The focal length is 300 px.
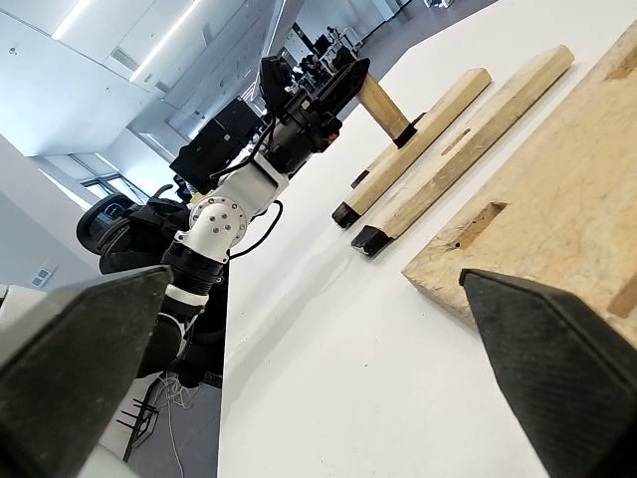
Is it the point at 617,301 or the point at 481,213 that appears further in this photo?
the point at 481,213

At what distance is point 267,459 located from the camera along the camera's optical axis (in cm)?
21.1

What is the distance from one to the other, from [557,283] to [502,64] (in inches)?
13.41

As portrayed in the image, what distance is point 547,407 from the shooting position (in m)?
0.061

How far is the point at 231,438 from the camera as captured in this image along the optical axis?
25.7cm

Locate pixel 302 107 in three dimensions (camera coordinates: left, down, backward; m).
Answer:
(0.016, -0.156, -0.315)

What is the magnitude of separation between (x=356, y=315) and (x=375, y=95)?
244mm

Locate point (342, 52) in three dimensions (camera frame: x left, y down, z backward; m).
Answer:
(-0.027, -0.217, -0.322)

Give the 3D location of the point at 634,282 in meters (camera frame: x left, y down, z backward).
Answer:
(-0.114, 0.009, -0.107)

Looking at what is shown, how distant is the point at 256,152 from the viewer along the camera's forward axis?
309mm

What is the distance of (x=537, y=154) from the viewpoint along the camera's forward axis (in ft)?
0.592

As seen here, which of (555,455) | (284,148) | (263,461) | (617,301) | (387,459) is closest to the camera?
(555,455)

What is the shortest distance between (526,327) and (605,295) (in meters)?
0.073

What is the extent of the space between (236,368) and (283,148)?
0.799 feet

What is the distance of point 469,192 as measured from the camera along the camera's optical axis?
9.50 inches

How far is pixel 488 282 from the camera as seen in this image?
0.263 feet

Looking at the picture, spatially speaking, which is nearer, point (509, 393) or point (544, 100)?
point (509, 393)

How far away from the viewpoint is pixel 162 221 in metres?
1.015

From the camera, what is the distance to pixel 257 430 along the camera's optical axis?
23.9 centimetres

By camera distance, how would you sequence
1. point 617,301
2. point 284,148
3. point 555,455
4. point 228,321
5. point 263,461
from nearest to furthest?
point 555,455, point 617,301, point 263,461, point 284,148, point 228,321

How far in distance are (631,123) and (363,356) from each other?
19.4 cm

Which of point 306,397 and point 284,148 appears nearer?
point 306,397

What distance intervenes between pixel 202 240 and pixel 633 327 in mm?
298
